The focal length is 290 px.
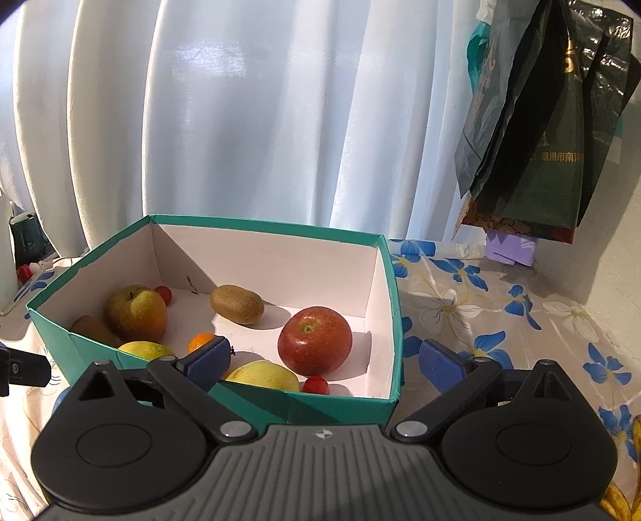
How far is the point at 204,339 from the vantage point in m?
0.241

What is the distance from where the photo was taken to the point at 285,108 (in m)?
0.423

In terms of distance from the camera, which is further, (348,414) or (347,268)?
(347,268)

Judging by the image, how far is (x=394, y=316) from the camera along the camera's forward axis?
193 millimetres

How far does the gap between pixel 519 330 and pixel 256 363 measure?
0.317m

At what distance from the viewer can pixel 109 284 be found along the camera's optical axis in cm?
25.9

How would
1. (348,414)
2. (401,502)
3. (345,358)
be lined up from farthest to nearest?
(345,358) → (348,414) → (401,502)

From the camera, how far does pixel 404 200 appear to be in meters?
0.521

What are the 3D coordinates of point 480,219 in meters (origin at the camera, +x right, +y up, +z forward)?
(0.227, 0.073, 0.387)

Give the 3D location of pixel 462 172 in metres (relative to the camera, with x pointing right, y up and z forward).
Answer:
(0.186, 0.130, 0.357)

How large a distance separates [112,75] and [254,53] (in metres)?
0.239

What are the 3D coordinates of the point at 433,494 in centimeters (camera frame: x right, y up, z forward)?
(1.8, -3.7, 3.7)

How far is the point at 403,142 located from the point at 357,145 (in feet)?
0.259

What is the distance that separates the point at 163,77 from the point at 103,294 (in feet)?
1.065

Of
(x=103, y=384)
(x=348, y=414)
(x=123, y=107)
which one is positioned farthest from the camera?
(x=123, y=107)

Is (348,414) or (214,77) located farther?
(214,77)

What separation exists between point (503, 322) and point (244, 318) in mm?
320

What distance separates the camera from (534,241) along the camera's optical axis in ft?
1.071

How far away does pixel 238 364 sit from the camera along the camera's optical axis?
0.270 metres

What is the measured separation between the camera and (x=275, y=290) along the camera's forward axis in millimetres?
347

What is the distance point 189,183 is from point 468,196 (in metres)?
0.430

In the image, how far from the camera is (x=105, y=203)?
0.413 meters

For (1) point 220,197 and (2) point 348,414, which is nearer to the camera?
(2) point 348,414
